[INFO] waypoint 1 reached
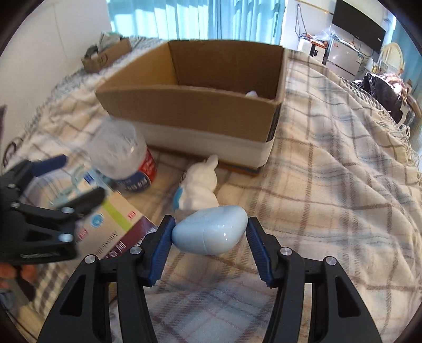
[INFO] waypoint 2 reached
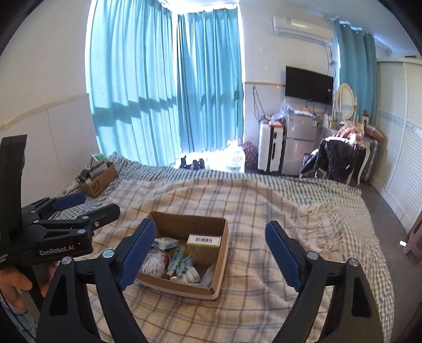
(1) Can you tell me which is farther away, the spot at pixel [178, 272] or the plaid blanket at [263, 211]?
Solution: The plaid blanket at [263, 211] is farther.
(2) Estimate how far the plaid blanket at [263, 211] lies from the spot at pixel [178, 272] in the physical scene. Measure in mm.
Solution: Around 337 millimeters, point to point.
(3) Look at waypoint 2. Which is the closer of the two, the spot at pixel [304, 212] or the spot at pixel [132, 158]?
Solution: It looks like the spot at pixel [304, 212] is nearer.
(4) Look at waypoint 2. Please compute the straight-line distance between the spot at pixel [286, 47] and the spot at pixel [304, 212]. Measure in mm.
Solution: About 2378 millimeters apart.
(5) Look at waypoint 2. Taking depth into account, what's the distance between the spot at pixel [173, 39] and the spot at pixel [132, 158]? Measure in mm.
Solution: I get 1823 millimeters.
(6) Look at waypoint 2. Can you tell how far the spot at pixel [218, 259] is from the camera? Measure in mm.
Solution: Roughly 299 millimeters.
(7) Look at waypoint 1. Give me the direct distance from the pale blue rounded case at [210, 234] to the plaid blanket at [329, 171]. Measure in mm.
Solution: Around 177 millimeters.
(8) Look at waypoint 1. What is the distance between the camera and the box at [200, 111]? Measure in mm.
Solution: 130 millimeters.
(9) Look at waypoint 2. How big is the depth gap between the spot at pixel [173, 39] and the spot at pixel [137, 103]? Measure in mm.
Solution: By about 315 millimeters.
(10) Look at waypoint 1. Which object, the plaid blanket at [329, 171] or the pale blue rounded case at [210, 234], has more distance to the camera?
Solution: Farther: the plaid blanket
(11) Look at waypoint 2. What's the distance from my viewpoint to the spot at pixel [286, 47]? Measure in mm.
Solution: The spot at pixel [286, 47] sits about 1584 millimeters away.
